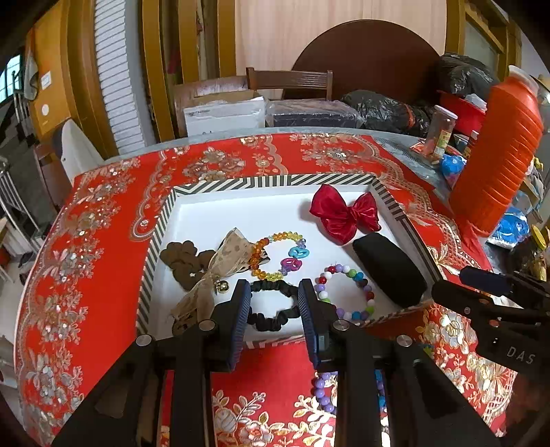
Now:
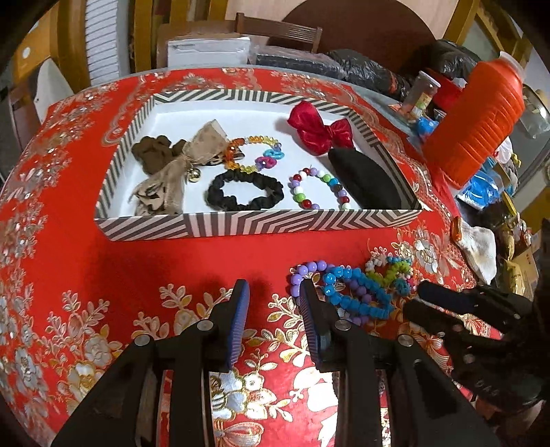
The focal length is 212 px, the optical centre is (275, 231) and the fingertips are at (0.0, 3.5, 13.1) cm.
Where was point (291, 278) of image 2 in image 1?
[315, 382]
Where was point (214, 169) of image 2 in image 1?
[241, 276]
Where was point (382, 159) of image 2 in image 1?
[408, 236]
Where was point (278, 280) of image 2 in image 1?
[304, 384]
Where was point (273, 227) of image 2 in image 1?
[299, 342]
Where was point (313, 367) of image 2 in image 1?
out of view
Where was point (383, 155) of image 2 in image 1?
[409, 230]
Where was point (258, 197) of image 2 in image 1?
[284, 310]
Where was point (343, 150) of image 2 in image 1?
[368, 239]
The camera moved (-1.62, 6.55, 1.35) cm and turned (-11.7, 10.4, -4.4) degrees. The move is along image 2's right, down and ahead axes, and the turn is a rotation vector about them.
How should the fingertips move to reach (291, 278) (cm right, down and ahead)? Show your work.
Same point in image 1: (315, 382)
Lens distortion: too large to triangulate
Estimated depth ≈ 16.5 cm
Right of the camera ≈ 1.3 cm
Down from the camera ≈ 3.8 cm
Offset = (right, down, depth) − fingertips = (1.3, 3.8, 16.5) − (0.0, 3.5, 13.1) = (1.3, 0.3, 3.4) cm
Would closing now pinch that exact spot? no
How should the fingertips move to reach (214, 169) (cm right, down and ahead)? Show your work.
Same point in image 1: (241, 276)
Lens distortion: too large to triangulate
Estimated depth ≈ 21.3 cm
Right of the camera ≈ -6.5 cm
Down from the camera ≈ -6.6 cm
Offset = (right, down, depth) − fingertips = (-6.5, -6.6, 21.3) − (0.0, 3.5, 13.1) = (-6.5, -10.1, 8.2) cm
Would closing now pinch that exact spot? no
